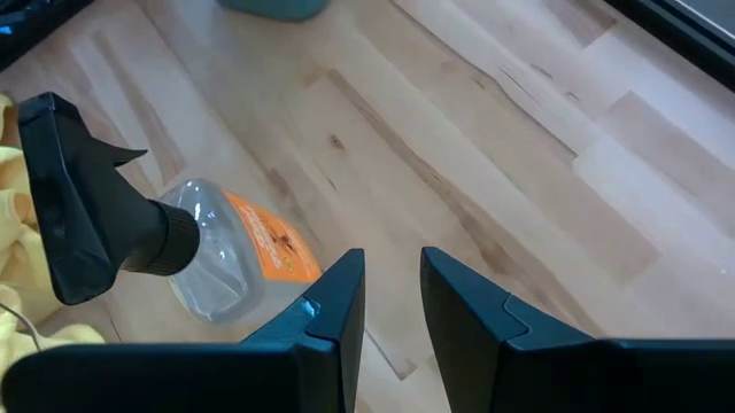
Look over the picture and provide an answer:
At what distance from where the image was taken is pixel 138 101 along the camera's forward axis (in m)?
0.418

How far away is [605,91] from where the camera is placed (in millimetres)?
323

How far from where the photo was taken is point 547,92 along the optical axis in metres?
0.333

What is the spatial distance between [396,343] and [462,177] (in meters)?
0.152

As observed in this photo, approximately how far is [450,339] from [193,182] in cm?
18.4

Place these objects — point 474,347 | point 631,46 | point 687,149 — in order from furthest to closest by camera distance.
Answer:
point 631,46 → point 687,149 → point 474,347

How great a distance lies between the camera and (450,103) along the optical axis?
0.348 meters

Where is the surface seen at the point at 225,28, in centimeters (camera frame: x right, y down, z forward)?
(-15.9, -20.2, 42.1)

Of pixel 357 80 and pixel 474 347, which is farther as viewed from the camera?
pixel 357 80

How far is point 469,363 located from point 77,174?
0.469 feet

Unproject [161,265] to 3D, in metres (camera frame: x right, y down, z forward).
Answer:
(-0.087, 0.026, 0.159)

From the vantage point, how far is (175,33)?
0.433 meters

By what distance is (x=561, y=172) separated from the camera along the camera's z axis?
1.030 ft

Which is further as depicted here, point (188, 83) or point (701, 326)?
point (188, 83)

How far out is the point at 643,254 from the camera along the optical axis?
0.287m

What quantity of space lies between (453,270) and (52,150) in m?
0.143

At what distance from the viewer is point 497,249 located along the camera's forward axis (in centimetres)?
30.8

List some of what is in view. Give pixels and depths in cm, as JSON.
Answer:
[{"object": "orange label", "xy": [273, 243], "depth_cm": 24.4}]
